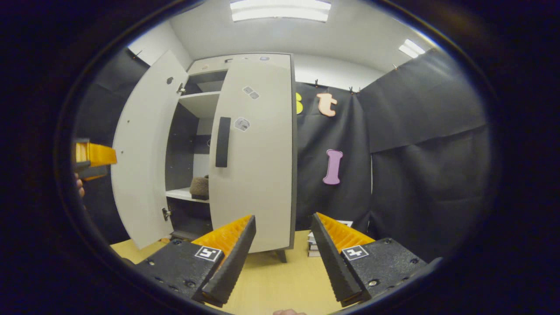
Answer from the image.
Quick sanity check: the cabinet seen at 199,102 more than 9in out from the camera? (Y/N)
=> Y
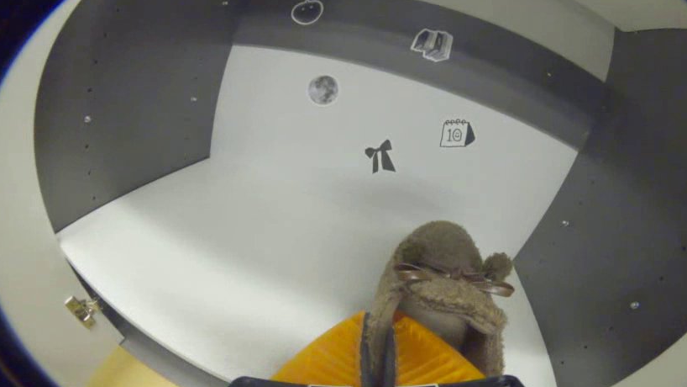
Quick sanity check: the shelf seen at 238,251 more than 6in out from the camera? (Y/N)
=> Y
